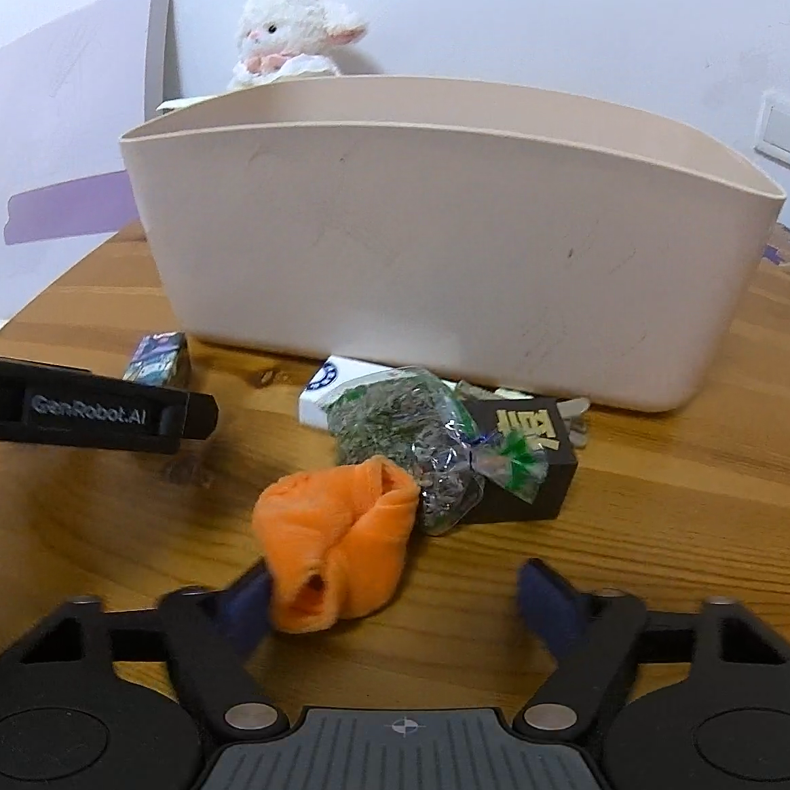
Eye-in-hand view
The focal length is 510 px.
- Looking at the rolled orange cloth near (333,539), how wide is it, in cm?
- Approx. 4.4 cm.
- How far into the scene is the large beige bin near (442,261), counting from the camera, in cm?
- Approx. 17.6 cm.
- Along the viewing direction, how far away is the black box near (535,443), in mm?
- Approx. 167 mm.
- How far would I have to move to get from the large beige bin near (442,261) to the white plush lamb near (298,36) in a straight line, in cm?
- Approx. 46.7 cm.
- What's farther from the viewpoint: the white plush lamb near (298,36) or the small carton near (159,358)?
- The white plush lamb.
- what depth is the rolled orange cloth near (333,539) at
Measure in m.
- Approx. 0.140 m.
